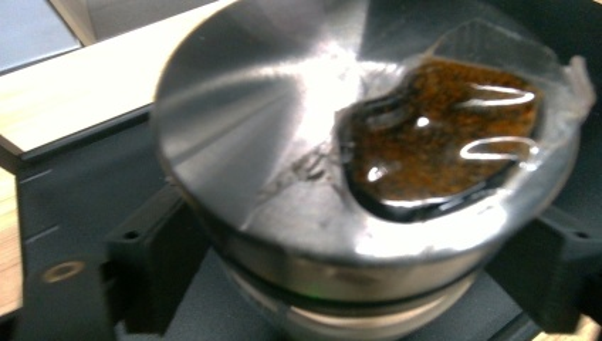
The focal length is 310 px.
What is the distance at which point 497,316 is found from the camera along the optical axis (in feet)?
0.43

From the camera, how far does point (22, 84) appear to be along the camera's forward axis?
0.727ft

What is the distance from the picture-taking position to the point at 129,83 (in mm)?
222

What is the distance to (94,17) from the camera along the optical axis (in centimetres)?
152.9

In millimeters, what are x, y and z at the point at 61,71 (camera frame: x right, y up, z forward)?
(-180, 75, 229)

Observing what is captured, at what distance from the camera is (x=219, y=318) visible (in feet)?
0.45

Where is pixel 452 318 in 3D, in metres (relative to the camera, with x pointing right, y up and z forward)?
(0.065, -0.064, 0.132)

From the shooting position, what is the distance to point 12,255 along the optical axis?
16.8 centimetres

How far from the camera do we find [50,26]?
130.2cm

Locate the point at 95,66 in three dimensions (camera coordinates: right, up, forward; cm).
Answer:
(-15.6, 8.0, 23.2)

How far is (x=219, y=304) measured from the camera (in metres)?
0.14

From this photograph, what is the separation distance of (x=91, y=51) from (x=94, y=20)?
5.474 ft

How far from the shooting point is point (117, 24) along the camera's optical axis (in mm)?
1483
